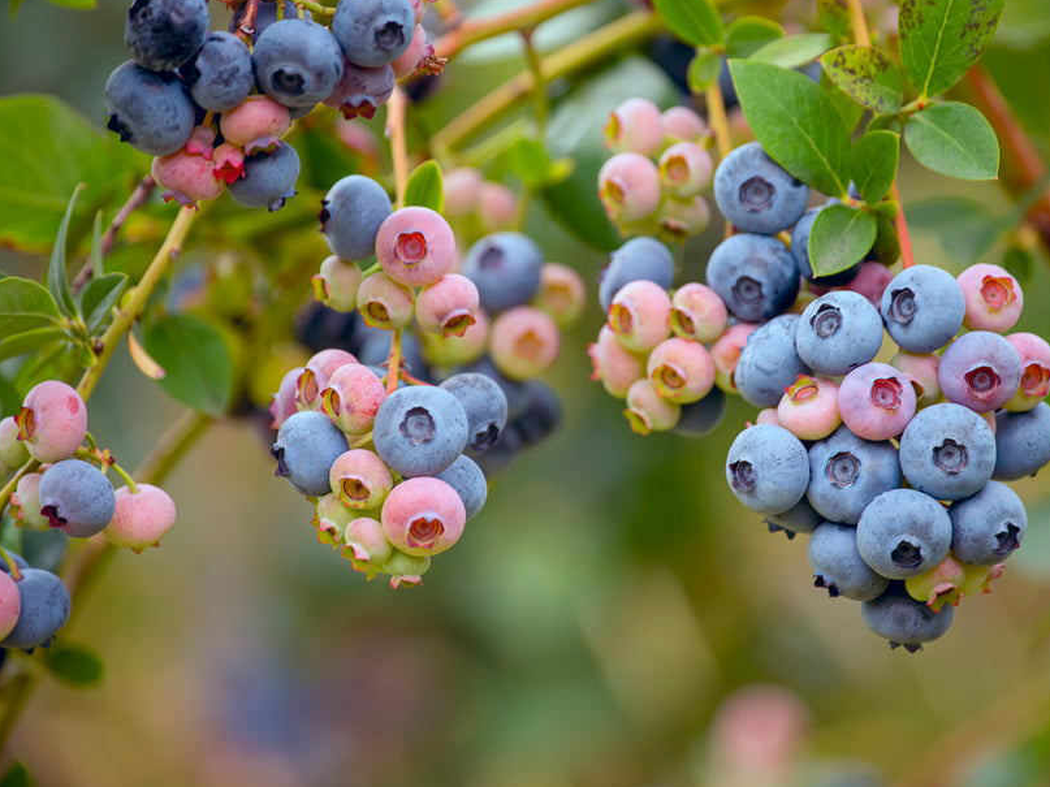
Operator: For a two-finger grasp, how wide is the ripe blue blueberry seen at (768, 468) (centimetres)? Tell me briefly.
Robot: Close to 1.5 cm.
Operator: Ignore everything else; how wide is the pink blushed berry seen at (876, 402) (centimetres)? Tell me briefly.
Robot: 1.3 cm wide.
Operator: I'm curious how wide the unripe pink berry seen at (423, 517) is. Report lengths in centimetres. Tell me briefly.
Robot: Around 1.4 cm across.
